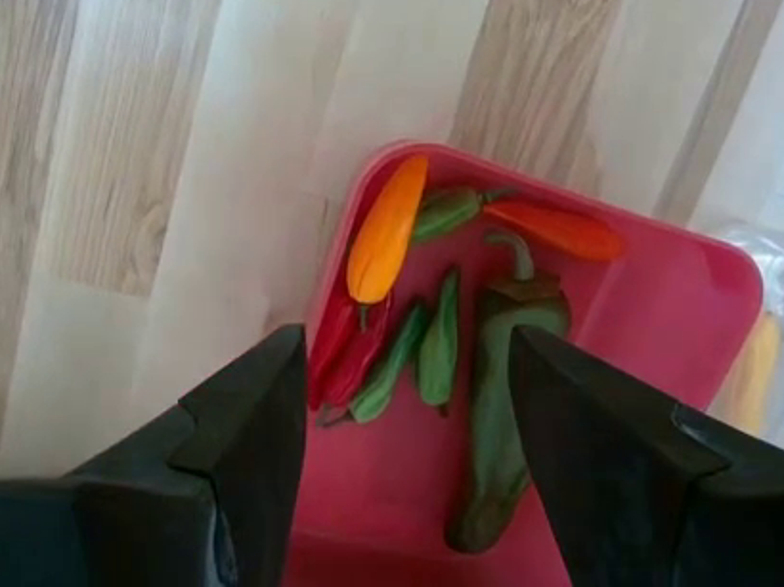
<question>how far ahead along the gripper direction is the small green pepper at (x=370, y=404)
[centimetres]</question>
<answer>about 10.5 centimetres</answer>
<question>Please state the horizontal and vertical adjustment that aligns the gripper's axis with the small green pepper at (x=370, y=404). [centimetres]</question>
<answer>left 0.4 centimetres, then down 8.1 centimetres</answer>
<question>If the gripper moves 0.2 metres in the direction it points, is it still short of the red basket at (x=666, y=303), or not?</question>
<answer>no</answer>
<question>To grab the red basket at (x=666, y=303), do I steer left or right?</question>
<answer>right</answer>
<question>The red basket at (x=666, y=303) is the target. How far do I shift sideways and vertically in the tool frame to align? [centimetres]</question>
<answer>right 9.8 centimetres, then down 3.5 centimetres</answer>
